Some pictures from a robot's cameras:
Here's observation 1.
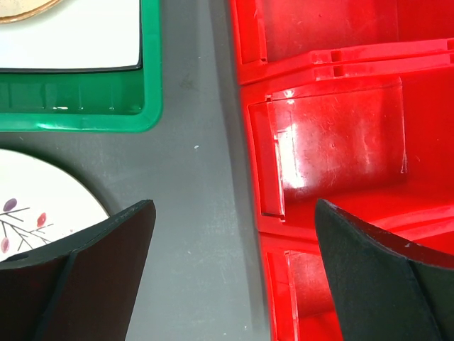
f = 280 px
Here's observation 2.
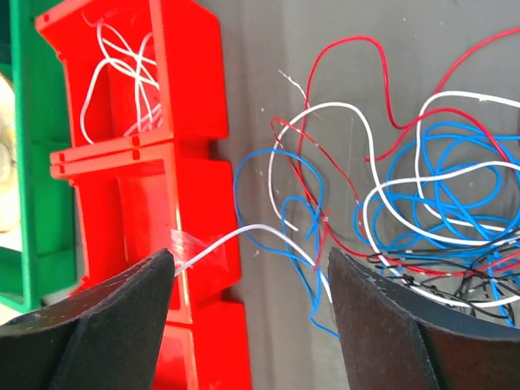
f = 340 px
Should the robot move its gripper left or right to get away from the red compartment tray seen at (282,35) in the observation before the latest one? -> Left
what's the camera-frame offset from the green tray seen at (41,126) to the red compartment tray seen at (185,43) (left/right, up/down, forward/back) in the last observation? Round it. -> 7 inches right, 1 inch up, 5 inches back
